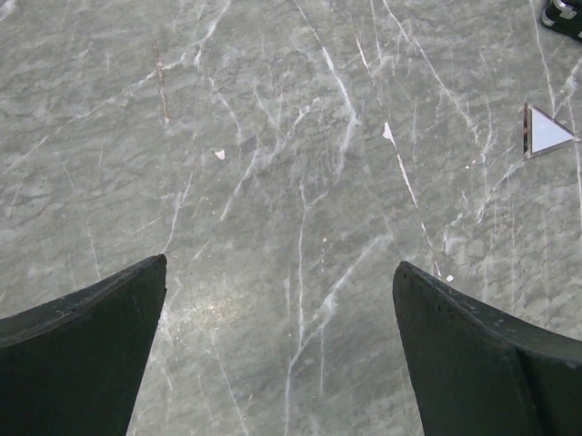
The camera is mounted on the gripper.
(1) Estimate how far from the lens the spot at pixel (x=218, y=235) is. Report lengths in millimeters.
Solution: 379mm
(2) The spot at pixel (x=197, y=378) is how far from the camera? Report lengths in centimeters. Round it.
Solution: 34cm
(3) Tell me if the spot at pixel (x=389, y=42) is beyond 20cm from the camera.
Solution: yes
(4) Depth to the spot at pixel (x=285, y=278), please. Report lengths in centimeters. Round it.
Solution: 37cm
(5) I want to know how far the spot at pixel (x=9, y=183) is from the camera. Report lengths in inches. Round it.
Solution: 15in
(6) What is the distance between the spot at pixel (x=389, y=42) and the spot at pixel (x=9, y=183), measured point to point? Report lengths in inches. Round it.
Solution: 17in
